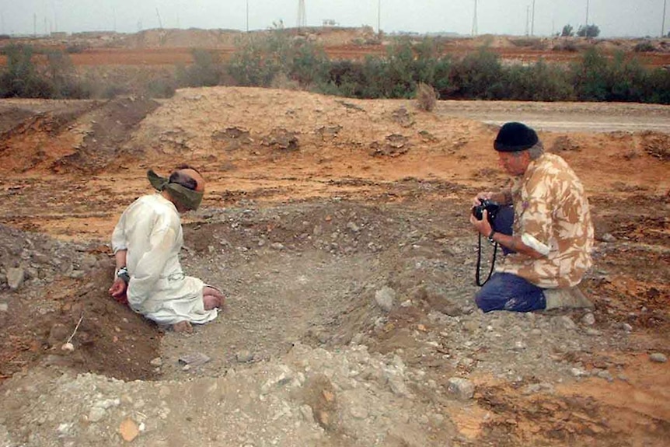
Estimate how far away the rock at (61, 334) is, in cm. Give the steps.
Edge pixels: (48, 334), (70, 334)
Actual span ≈ 13.7 cm
Span in pixels = 70 − 48 = 22 px
Focal length ≈ 690 px
Depth = focal length × actual span ÷ span in pixels = 690 × 13.7 ÷ 22 = 429.7 cm
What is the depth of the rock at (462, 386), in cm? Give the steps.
Edge pixels: (447, 388), (474, 388)
Actual span ≈ 14.5 cm
Span in pixels = 474 − 447 = 27 px
Depth = focal length × actual span ÷ span in pixels = 690 × 14.5 ÷ 27 = 370.6 cm
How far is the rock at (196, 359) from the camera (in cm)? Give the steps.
Edge pixels: (178, 362), (210, 357)
Actual span ≈ 21.2 cm
Span in pixels = √((210 − 178)² + (362 − 357)²) = 32 px
Depth = focal length × actual span ÷ span in pixels = 690 × 21.2 ÷ 32 = 457.1 cm
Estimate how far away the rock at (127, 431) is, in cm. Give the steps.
Edge pixels: (129, 418), (129, 442)
Actual span ≈ 10.9 cm
Span in pixels = 442 − 418 = 24 px
Depth = focal length × actual span ÷ span in pixels = 690 × 10.9 ÷ 24 = 313.4 cm
